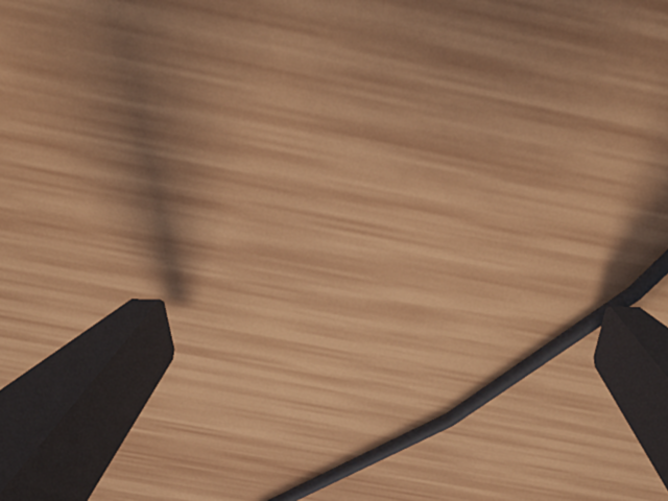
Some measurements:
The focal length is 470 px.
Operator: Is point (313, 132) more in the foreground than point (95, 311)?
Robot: Yes.
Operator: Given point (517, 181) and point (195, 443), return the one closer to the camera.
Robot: Point (517, 181).
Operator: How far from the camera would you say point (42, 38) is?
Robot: About 3.8 inches.
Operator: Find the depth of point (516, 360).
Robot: About 4.6 inches.
